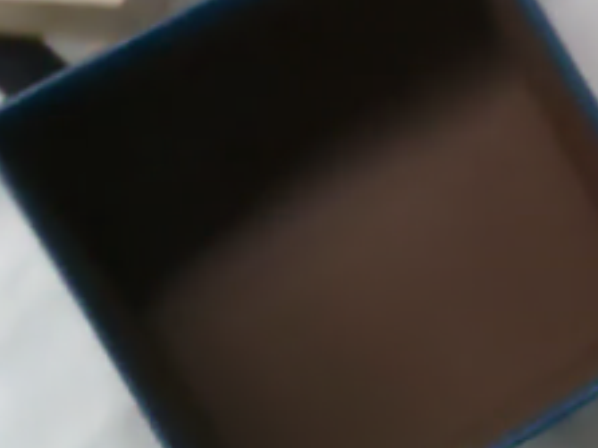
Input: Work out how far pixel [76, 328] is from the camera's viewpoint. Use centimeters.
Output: Estimated at 39.9 centimeters.
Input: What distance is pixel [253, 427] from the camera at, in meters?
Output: Close to 0.393 meters.
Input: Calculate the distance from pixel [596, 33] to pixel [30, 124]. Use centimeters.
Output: It's about 17.9 centimeters.
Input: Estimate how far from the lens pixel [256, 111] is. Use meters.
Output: About 0.397 meters from the camera.
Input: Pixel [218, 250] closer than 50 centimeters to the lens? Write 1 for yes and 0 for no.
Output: 1
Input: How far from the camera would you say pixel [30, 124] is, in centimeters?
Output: Estimated at 35.2 centimeters.
